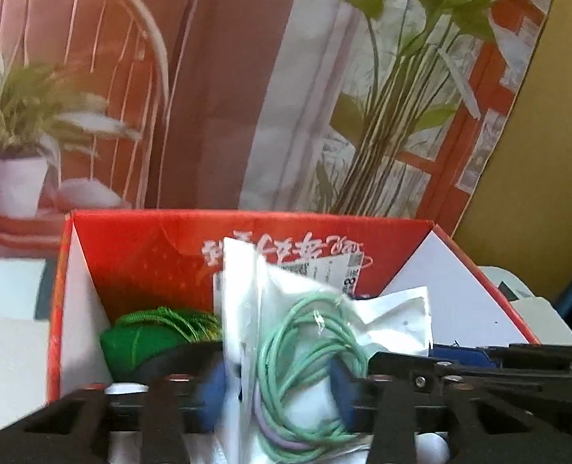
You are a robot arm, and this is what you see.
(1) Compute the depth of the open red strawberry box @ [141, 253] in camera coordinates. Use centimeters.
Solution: I'd estimate 26.1 centimeters.
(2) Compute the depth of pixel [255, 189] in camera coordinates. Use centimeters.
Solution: I'd estimate 54.9 centimeters.
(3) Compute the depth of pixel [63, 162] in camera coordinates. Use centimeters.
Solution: I'd estimate 39.4 centimeters.
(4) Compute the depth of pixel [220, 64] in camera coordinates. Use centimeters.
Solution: I'd estimate 43.6 centimeters.
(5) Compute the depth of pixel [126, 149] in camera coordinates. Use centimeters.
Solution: I'd estimate 42.8 centimeters.
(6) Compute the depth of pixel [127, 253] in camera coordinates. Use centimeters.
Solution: I'd estimate 25.6 centimeters.
